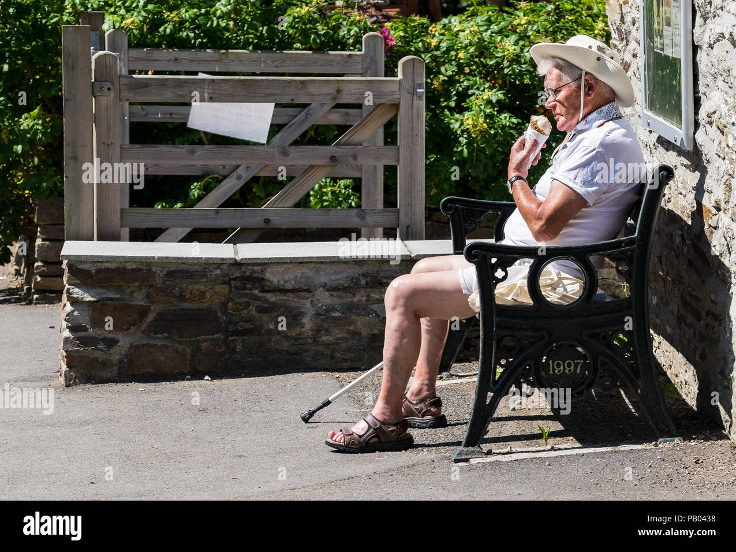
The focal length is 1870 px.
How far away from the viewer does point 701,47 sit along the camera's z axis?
6855 millimetres

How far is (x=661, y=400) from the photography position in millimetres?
6792

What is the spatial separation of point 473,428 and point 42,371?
3.73 m

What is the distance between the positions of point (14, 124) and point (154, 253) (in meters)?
4.30

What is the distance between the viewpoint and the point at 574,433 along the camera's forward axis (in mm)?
7222

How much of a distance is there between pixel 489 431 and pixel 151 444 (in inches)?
52.3

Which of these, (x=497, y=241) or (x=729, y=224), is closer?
(x=729, y=224)

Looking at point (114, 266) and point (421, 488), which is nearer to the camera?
point (421, 488)

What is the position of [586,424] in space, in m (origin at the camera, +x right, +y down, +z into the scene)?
(0.86, 0.59, 7.39)

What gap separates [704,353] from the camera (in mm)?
7112

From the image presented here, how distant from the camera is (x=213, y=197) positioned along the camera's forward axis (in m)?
10.5

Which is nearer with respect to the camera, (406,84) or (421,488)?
(421,488)

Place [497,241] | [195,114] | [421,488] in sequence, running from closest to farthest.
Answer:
[421,488] → [497,241] → [195,114]

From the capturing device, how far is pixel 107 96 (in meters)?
9.17

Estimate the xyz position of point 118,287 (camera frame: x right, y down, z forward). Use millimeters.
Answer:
(-1164, 52, 8720)

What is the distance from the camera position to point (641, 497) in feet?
19.3

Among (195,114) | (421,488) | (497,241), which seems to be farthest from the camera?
(195,114)

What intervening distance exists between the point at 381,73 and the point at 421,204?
245cm

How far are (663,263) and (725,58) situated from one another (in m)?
1.89

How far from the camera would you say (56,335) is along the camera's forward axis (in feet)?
37.3

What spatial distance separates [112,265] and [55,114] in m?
4.73

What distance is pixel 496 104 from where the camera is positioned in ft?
42.6

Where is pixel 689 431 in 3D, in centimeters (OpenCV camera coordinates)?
(120, 58, 699)
